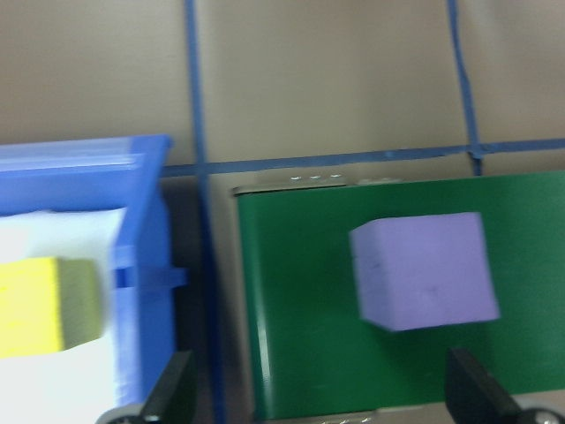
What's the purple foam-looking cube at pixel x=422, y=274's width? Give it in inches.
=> It measures about 3.2 in.
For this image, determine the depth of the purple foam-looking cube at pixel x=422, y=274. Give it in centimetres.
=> Roughly 24.1 cm.
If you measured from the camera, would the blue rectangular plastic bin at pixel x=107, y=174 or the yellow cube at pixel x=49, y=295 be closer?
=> Pretty sure it's the yellow cube.
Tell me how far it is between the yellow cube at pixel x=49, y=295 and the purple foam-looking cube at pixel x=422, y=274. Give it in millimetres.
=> It's about 223 mm.
